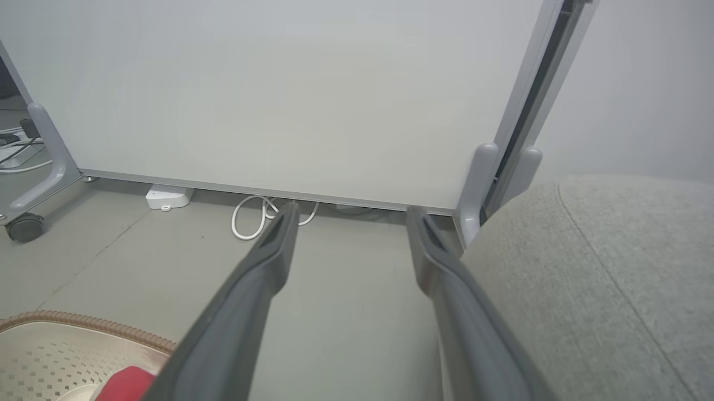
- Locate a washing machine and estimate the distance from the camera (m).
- I'd need a view that shows the washing machine, and this one doesn't.
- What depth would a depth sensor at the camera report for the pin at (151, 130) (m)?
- The camera can't see the pin from here.
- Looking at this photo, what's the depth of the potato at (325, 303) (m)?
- The camera can't see the potato from here.
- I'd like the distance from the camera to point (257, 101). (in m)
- Maybe 0.505m.
